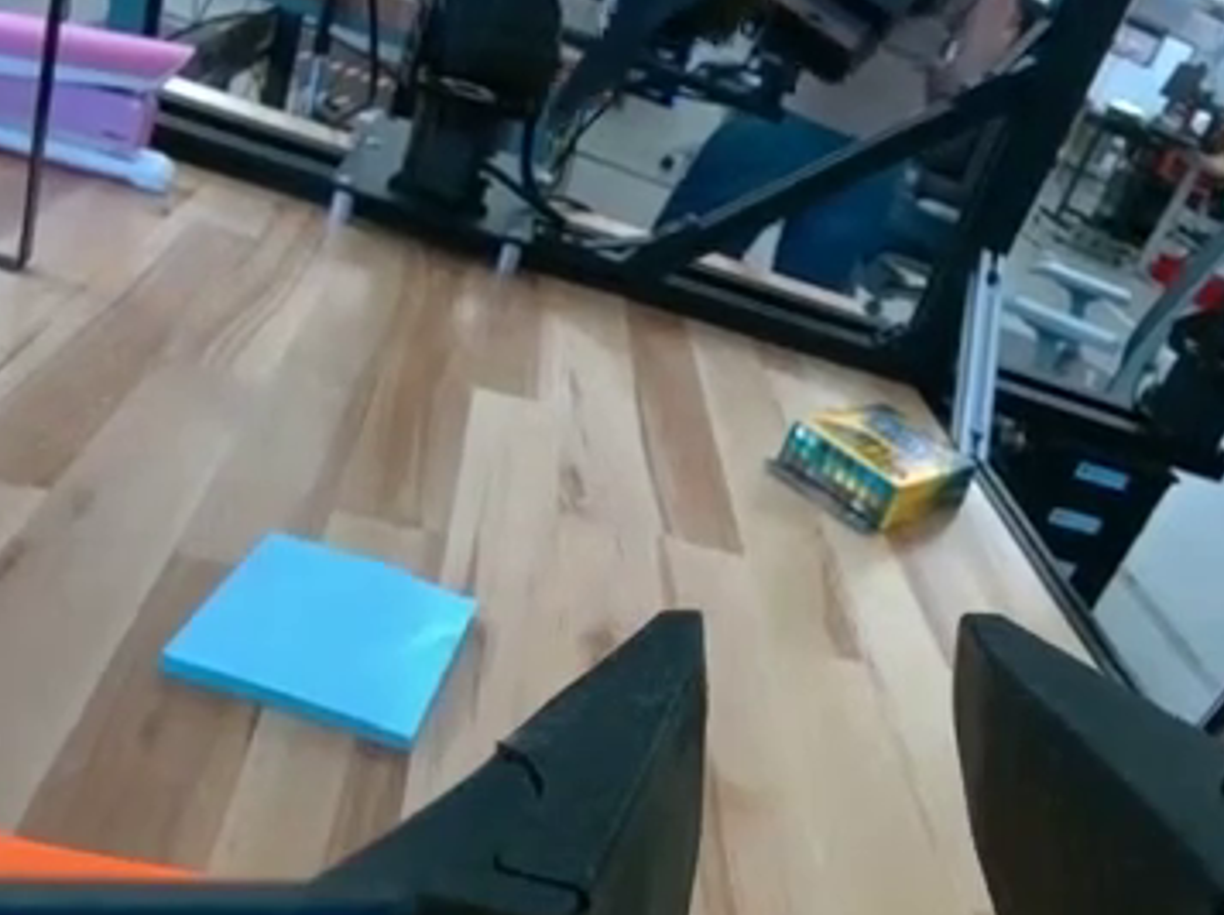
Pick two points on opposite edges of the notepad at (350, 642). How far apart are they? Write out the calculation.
True size ≈ 7.8 cm
Edge pixels: (212, 599), (447, 673)
Apparent size = √((447 − 212)² + (673 − 599)²) = 246 px
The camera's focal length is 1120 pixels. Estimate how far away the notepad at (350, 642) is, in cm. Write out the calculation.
Distance from the camera = focal length × true size / apparent size = 1120 × 7.8 / 246 = 35.5 cm
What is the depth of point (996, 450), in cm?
87.5
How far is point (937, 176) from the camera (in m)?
0.791
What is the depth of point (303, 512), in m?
0.422
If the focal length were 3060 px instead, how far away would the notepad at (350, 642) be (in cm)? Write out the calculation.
Distance from the camera = focal length × true size / apparent size = 3060 × 7.8 / 246 = 97.0 cm
